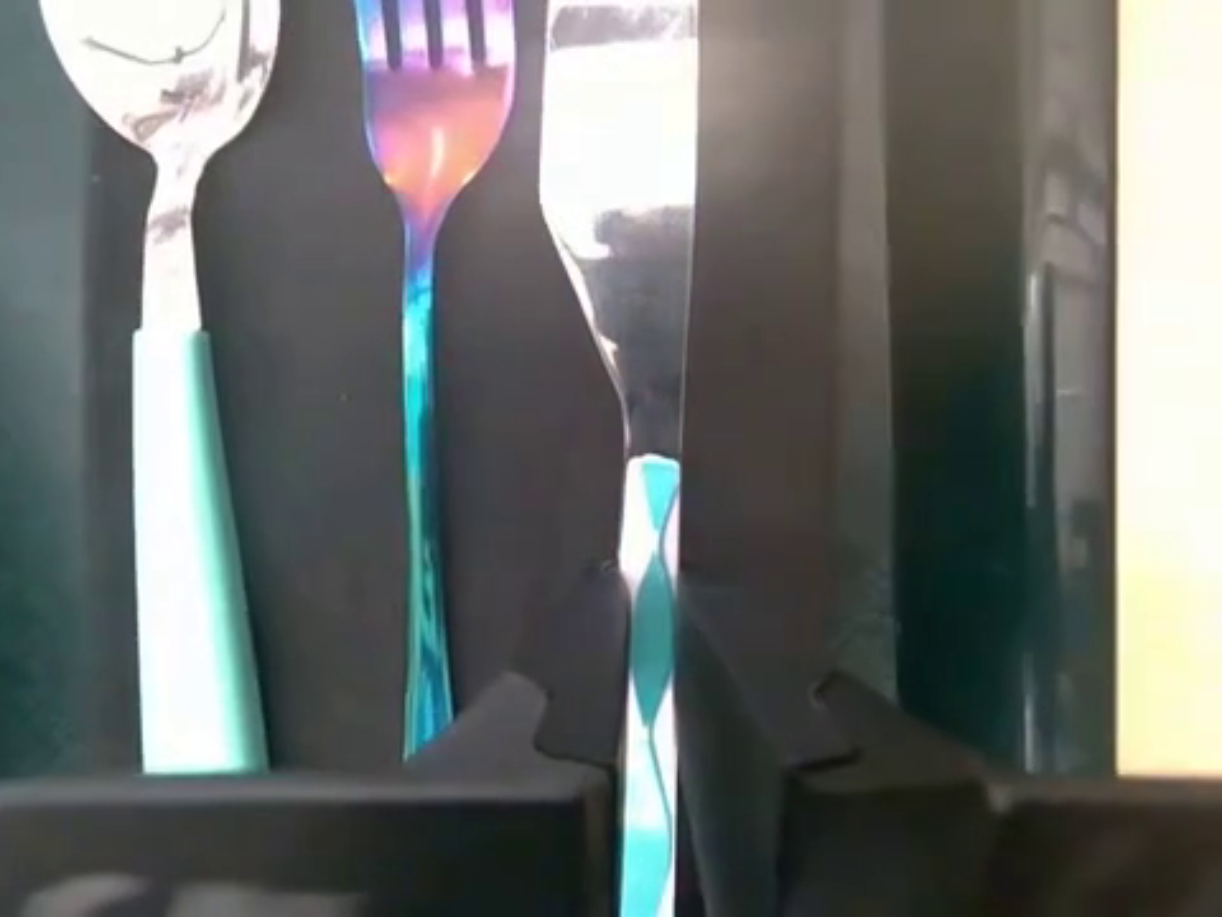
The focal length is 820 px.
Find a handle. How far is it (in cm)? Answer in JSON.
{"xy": [199, 673], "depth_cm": 12.9}
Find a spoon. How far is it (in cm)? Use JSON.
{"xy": [164, 59], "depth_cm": 13.0}
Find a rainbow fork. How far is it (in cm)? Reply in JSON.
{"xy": [436, 42], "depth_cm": 12.0}
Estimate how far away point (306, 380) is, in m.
0.13
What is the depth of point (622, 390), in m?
0.12
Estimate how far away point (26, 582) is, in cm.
14.2
